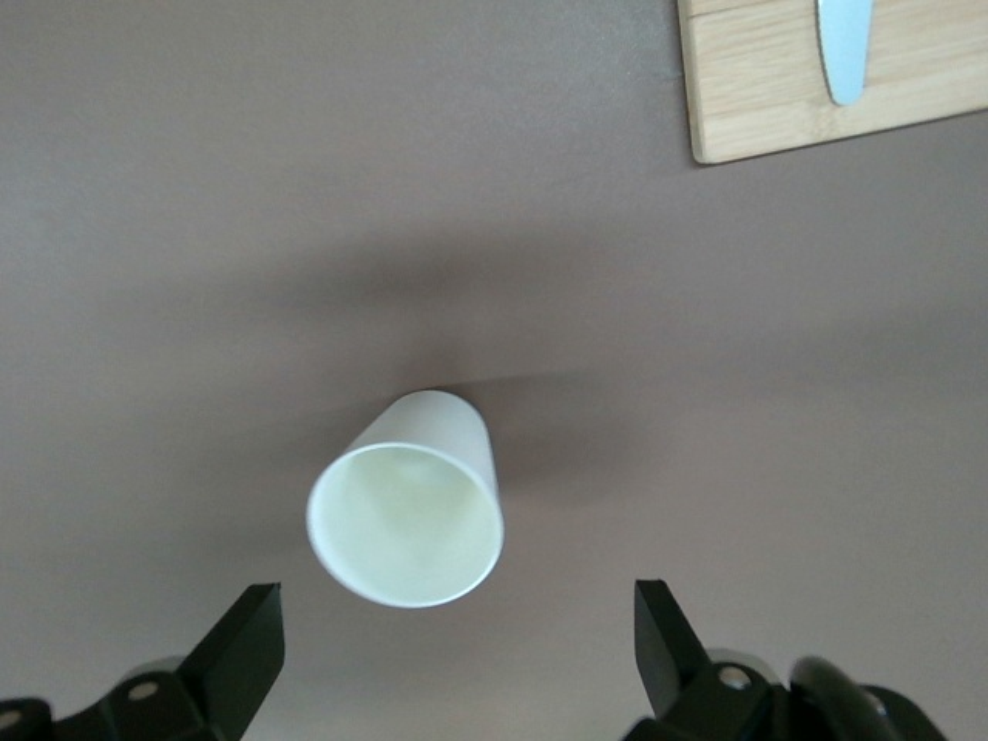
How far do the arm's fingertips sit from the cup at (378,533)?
Approximately 10.7 cm.
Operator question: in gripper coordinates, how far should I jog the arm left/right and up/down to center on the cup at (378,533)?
4.0 cm to the left; 2.2 cm down.
